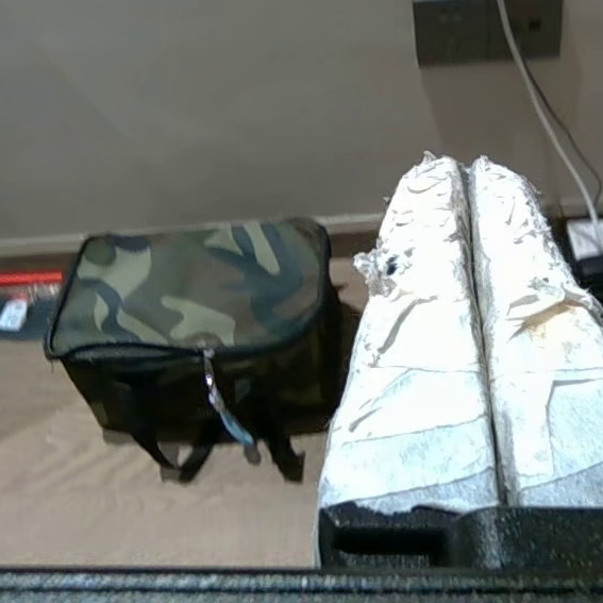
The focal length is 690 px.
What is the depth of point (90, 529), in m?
0.773
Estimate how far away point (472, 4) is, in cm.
78.5
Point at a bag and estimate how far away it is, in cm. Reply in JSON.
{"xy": [191, 340], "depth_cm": 75.3}
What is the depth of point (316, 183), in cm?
97.0
